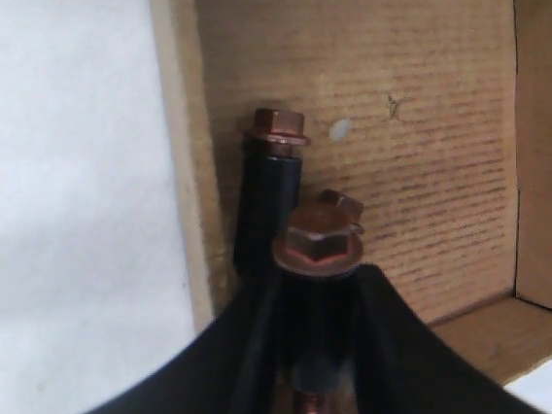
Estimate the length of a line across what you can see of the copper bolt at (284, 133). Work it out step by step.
Actual size ~ 1.7 cm
Edges: (249, 129), (305, 136)
Size in the image = sqrt((305 - 249)**2 + (136 - 129)**2) = 56 px
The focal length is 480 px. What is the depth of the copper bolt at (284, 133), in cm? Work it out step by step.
Distance from the camera = focal length * actual size / size in the image = 480 * 1.7 / 56 = 14.6 cm
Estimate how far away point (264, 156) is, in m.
0.139
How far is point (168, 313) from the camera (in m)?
0.150
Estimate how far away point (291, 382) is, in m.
0.113
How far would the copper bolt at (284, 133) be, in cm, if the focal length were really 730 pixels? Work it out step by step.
Distance from the camera = focal length * actual size / size in the image = 730 * 1.7 / 56 = 22.2 cm
